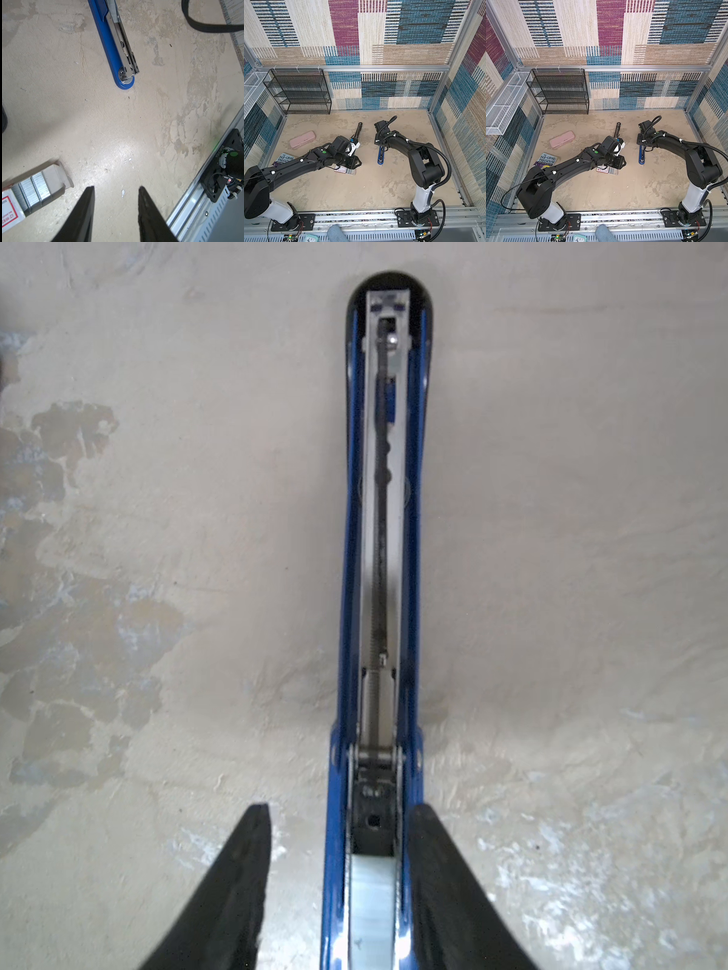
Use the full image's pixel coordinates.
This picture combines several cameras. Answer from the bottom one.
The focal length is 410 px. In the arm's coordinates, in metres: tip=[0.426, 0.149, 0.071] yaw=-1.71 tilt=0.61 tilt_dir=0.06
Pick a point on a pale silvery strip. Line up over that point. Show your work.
Pale silvery strip: pixel (368, 904)
Going straight down, the gripper lands at: (347, 797)
Offset right in the image ≈ 0.005 m
Offset up in the image ≈ -0.029 m
Image right, in the arm's axes = (cos(yaw), sin(yaw)) = (cos(-1.71), sin(-1.71)) = (-0.139, -0.990)
Image up, in the arm's axes = (-sin(yaw), cos(yaw)) = (0.990, -0.139)
Move = offset right × image right + offset up × image up = 0.005 × (-0.139, -0.990) + (-0.029) × (0.990, -0.139) = (-0.029, -0.001) m
Target = tip + move = (0.426, 0.149) + (-0.029, -0.001) = (0.397, 0.148) m
Distance to move = √((-0.029)² + (-0.001)²) = 0.029 m
Already lined up (within 0.02 m)? 0.029 ≥ 0.02, so no
